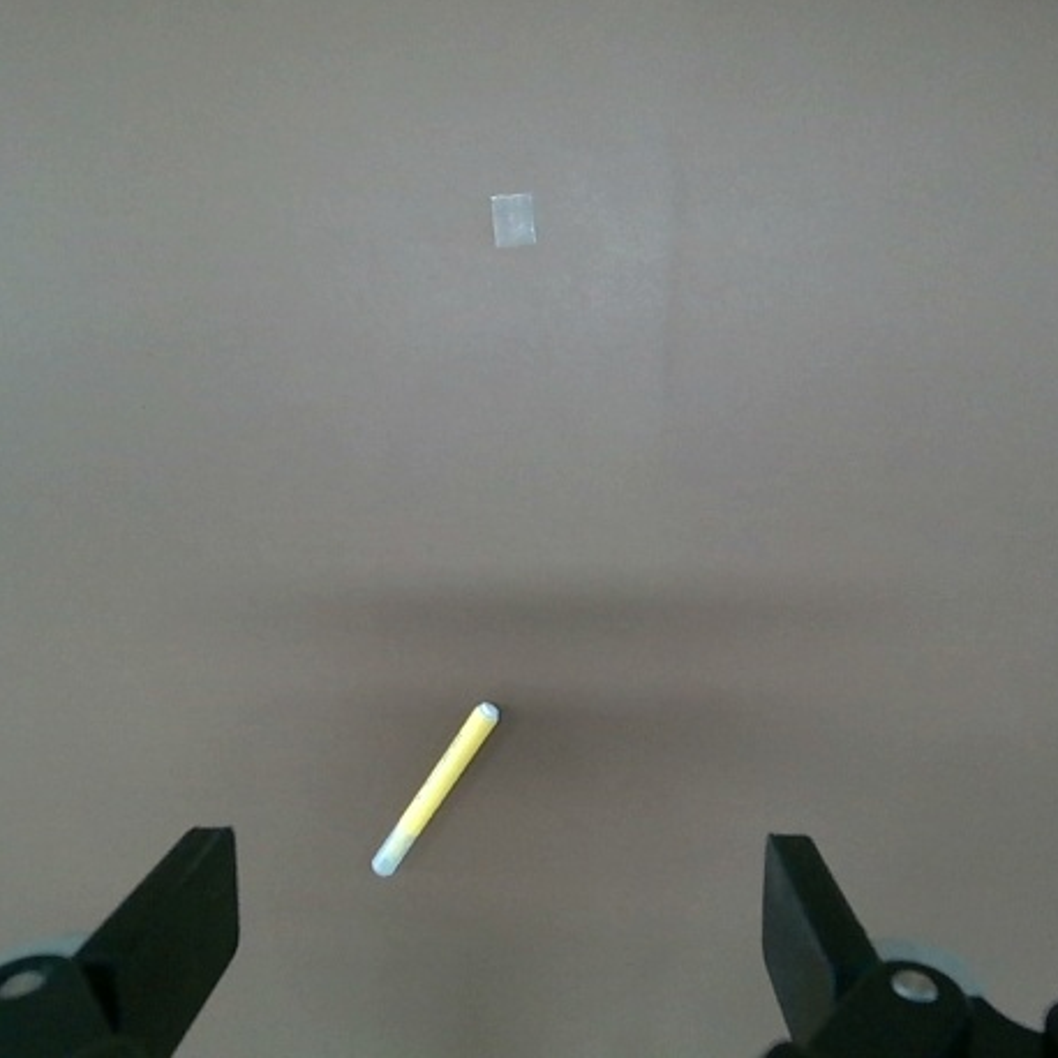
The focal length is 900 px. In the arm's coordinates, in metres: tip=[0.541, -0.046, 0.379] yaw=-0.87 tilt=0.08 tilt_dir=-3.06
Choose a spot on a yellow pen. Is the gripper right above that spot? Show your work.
Yellow pen: at (435, 786)
Going straight down, the gripper lands at: (571, 519)
Error right in the image: about -0.087 m
Error up in the image: about -0.166 m
Image right, in the arm's axes = (cos(yaw), sin(yaw)) = (cos(-0.87), sin(-0.87)) = (0.645, -0.764)
Image up, in the arm's axes = (-sin(yaw), cos(yaw)) = (0.764, 0.645)
Move = error right * image right + error up * image up = -0.087 * (0.645, -0.764) + (-0.166) * (0.764, 0.645) = (-0.183, -0.041) m
New position = tip + move = (0.541, -0.046) + (-0.183, -0.041) = (0.358, -0.087) m
Length of the move = sqrt((-0.183)^2 + (-0.041)^2) = 0.188 m
Lined up (within 0.02 m)? 0.188 >= 0.02, so no
